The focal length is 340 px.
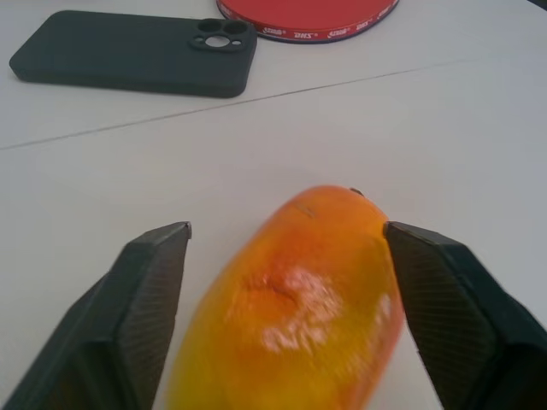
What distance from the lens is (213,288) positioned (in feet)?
0.322

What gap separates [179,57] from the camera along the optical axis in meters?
0.229

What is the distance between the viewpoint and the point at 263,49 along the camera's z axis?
25.8 cm

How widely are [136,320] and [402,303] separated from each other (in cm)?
6.7

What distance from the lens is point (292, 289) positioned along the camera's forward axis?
0.090 metres

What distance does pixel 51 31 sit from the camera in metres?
0.244

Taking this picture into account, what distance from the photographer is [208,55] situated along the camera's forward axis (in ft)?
0.759

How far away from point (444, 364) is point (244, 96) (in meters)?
0.198

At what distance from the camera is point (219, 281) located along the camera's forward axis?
0.099 m

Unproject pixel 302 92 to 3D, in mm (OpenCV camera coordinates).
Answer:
(24, -77, 232)

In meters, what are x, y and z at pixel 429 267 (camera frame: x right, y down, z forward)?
(0.036, 0.014, 0.075)

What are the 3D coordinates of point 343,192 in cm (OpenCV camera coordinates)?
(2.6, -0.4, 11.7)

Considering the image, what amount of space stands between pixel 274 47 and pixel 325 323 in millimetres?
232

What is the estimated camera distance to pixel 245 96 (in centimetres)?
22.7

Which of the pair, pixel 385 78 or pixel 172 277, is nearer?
pixel 172 277

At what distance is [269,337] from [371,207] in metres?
0.057

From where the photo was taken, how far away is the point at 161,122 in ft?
0.692

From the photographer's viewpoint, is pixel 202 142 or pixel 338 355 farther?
pixel 202 142

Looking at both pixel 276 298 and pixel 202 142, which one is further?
pixel 202 142

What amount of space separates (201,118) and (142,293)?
0.168 m

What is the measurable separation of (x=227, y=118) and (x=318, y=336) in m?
0.162
